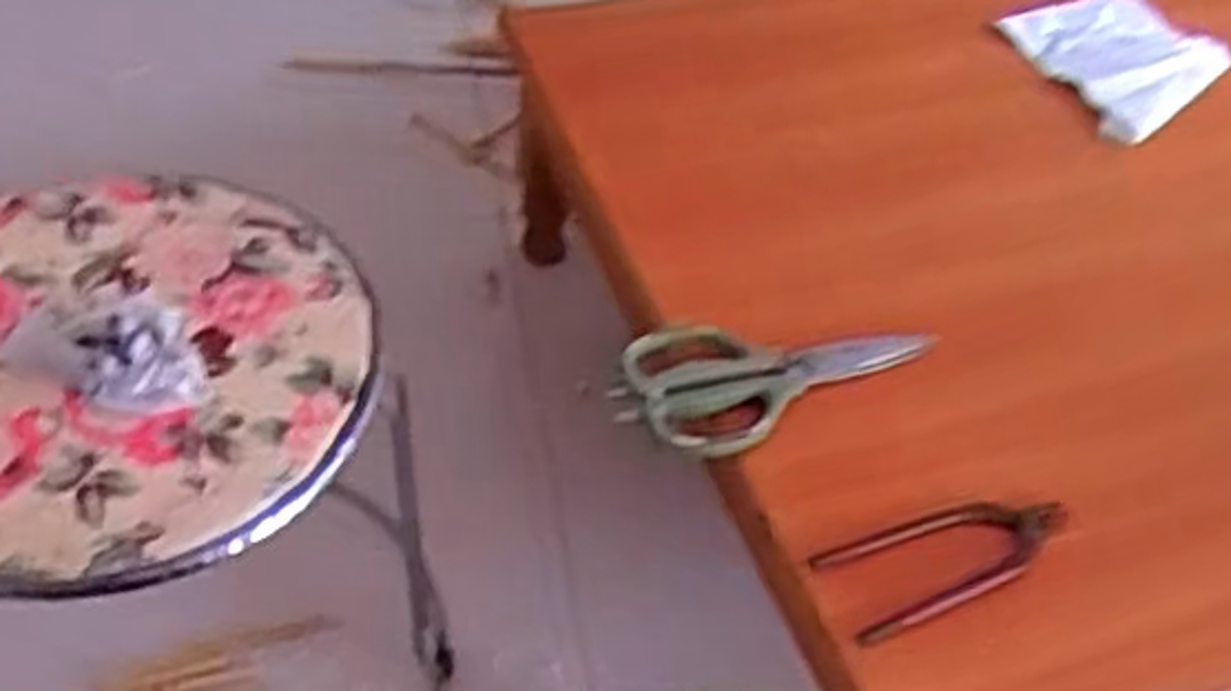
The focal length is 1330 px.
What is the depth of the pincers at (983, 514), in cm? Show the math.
Endpoints: (808, 566), (1066, 512)
True size ≈ 14.4 cm
Apparent size = sqrt((1066 - 808)^2 + (566 - 512)^2) = 264 px
Depth = focal length * true size / apparent size = 1330 * 14.4 / 264 = 72.5 cm
